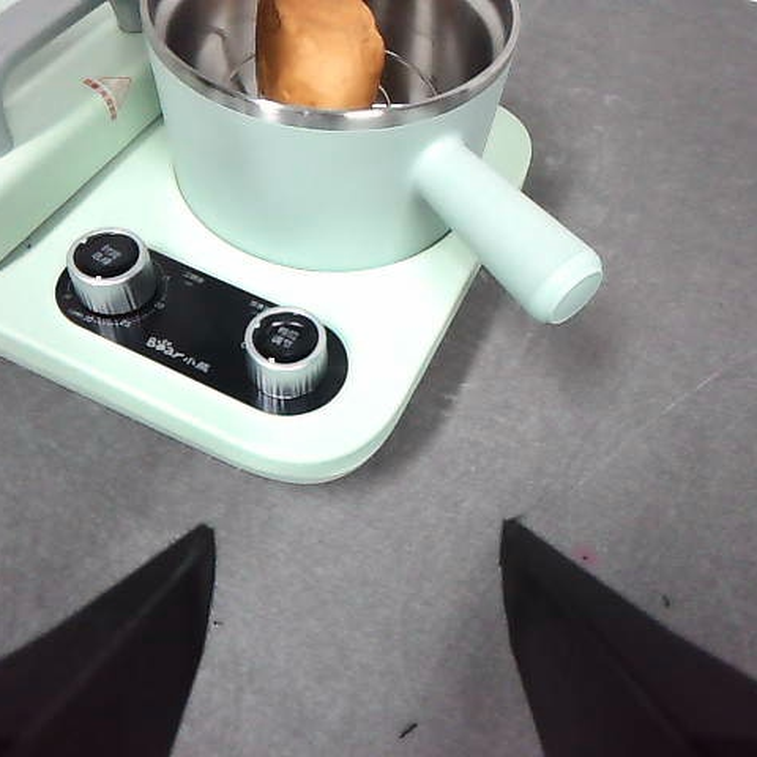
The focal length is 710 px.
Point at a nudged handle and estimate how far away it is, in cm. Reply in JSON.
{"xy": [544, 267], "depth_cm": 25.1}
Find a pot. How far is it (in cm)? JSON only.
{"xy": [320, 190], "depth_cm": 28.6}
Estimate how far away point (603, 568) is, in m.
0.31
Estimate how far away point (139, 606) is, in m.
0.09
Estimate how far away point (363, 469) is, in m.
0.34
